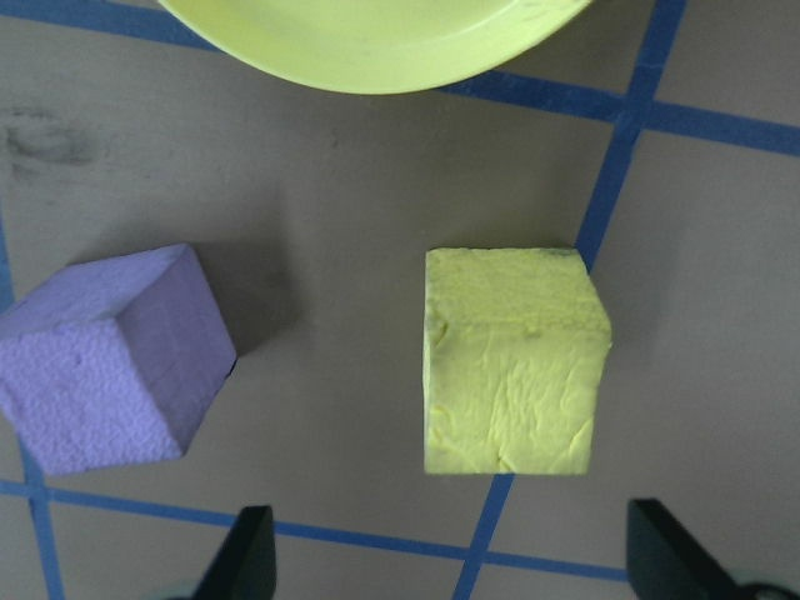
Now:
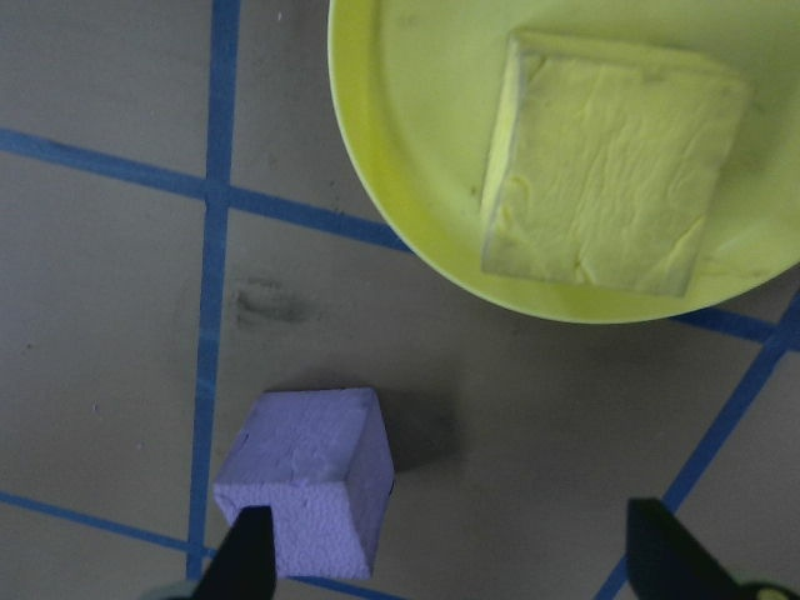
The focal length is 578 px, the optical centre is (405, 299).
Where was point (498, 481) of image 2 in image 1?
[358, 351]
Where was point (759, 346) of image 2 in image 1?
[611, 127]
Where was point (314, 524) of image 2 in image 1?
[97, 383]
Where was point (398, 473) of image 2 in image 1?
[240, 355]
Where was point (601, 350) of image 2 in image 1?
[438, 156]
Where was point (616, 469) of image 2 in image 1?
hidden
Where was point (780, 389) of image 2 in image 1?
[646, 183]
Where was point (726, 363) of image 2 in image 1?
[580, 155]
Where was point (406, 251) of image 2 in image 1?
[186, 47]
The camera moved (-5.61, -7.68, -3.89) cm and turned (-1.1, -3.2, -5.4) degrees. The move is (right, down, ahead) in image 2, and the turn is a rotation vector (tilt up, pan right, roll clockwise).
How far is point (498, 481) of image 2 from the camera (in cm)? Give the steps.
In image 1: (358, 351)
Lens distortion: small
Without the rotation = (358, 351) rotated by (1.1, 3.2, 5.4) degrees = (386, 337)
Shift in y = 337 - 481 = -144 px
Pixels from centre = 337 - 299 = 38 px
Depth = (focal length * move down - pixels from centre * move ahead) / shift = (578 * (-7.68) - 38 * (-3.89)) / (-144) = (-4439.04 - (-147.82)) / (-144) = -4291.22 / (-144) = 29.8 cm
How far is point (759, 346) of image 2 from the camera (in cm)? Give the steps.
In image 1: (611, 127)
Lens distortion: small
Without the rotation = (611, 127) rotated by (1.1, 3.2, 5.4) degrees = (666, 133)
Shift in y = 133 - 346 = -213 px
Pixels from centre = 133 - 299 = -166 px
Depth = (focal length * move down - pixels from centre * move ahead) / shift = (578 * (-7.68) - (-166) * (-3.89)) / (-213) = (-4439.04 - 645.74) / (-213) = -5084.78 / (-213) = 23.9 cm
